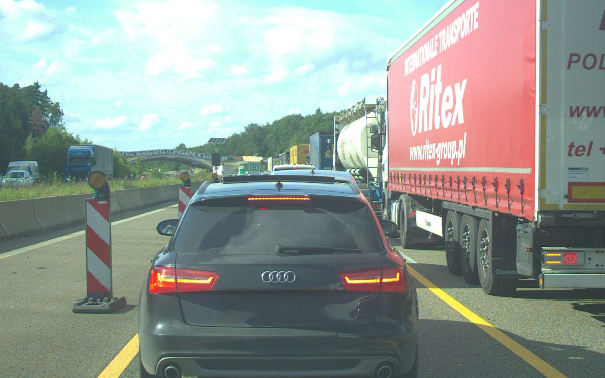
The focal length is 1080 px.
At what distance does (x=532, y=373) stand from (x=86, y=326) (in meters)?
4.62

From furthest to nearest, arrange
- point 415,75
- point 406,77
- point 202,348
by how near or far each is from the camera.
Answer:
point 406,77 → point 415,75 → point 202,348

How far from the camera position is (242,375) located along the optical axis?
638cm

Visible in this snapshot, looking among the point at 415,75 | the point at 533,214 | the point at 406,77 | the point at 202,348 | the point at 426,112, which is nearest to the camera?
the point at 202,348

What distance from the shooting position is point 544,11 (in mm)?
10304

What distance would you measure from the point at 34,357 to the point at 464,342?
376 centimetres

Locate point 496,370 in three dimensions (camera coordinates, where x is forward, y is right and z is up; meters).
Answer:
(8.29, 1.51, -1.42)

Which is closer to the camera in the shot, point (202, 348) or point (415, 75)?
point (202, 348)

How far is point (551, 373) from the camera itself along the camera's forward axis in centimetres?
827

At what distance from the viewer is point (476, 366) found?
338 inches

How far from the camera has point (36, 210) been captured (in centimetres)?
2680

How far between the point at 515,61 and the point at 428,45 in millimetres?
8129

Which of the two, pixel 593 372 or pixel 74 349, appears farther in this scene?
pixel 74 349

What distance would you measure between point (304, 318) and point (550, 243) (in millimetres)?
4676

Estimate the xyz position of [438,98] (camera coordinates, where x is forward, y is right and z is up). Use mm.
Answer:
(17855, 2284, 1419)

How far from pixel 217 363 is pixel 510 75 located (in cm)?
663

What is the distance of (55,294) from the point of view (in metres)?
13.3

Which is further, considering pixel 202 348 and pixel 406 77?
pixel 406 77

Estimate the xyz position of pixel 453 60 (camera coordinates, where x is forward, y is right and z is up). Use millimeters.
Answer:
(16085, 2277, 1848)

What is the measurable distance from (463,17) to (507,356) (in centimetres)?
727

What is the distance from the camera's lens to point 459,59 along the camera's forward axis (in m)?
15.6

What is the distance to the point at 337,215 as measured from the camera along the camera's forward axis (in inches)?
260

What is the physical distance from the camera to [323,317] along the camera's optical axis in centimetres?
638
